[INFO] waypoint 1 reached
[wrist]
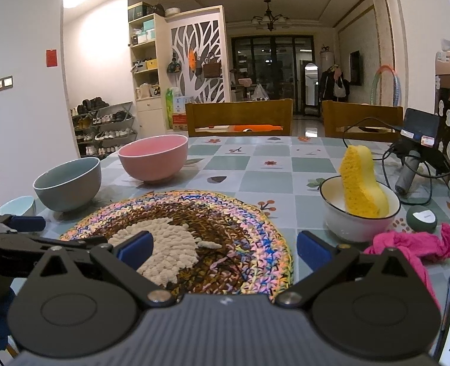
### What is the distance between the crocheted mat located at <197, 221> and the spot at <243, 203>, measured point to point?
About 0.084 meters

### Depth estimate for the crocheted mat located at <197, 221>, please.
About 0.320 meters

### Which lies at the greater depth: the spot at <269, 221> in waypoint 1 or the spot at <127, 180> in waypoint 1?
The spot at <127, 180> in waypoint 1

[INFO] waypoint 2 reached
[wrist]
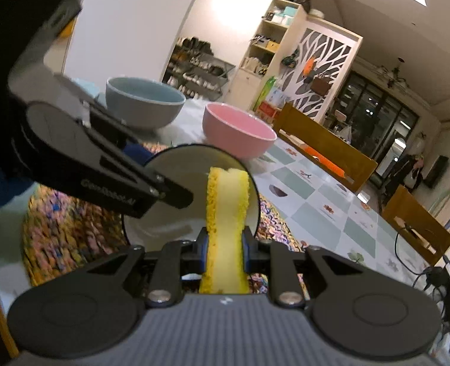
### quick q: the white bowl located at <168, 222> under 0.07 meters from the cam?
Nope

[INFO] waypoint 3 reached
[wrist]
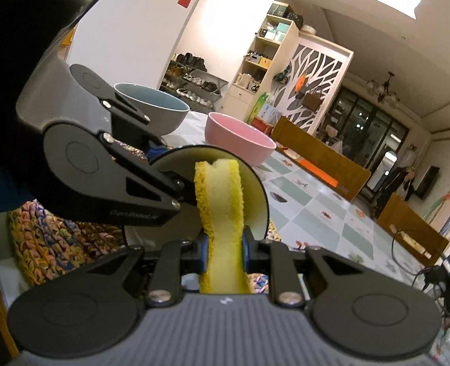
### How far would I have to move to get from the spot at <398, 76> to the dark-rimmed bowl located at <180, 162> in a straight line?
About 4.554 meters

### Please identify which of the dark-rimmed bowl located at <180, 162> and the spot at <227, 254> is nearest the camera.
The spot at <227, 254>

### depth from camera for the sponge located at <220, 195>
About 0.127 meters

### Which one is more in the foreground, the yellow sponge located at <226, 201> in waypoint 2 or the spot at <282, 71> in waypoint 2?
The yellow sponge located at <226, 201> in waypoint 2

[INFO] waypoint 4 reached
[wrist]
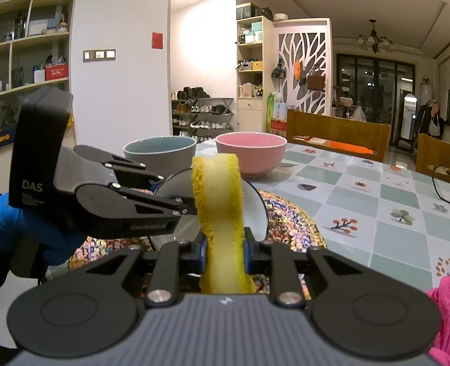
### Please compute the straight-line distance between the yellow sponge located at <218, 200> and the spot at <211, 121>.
About 3.065 meters

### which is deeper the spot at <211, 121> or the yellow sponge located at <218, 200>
The spot at <211, 121>

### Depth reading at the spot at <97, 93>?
About 1.290 meters

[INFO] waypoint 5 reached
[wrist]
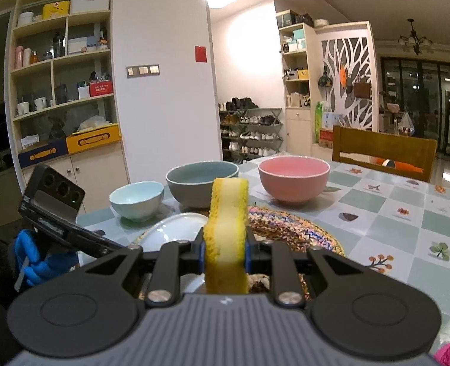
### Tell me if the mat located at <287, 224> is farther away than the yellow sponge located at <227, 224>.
Yep

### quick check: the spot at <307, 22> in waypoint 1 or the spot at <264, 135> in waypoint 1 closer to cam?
The spot at <264, 135> in waypoint 1

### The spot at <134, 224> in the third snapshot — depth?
About 0.109 meters

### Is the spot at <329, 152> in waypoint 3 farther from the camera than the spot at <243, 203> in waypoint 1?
Yep

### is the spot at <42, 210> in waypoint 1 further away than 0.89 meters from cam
Nope

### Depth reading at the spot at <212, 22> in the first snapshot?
About 2.229 meters

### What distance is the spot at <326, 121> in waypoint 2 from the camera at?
About 3.499 meters

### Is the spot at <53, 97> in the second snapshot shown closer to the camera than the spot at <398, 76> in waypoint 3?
Yep

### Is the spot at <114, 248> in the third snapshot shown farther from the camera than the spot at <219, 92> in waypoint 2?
Nope

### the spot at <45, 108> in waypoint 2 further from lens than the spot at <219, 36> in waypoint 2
Nope

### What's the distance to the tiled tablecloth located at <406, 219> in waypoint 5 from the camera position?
About 0.336 meters

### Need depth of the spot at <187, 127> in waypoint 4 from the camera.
About 3.241 meters

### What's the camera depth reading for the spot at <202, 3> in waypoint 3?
About 2.528 meters

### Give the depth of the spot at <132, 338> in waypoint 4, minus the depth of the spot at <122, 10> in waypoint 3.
-0.988 meters

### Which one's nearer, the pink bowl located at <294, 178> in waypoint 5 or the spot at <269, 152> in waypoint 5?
The pink bowl located at <294, 178> in waypoint 5

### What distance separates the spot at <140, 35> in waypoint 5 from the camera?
About 1.305 meters

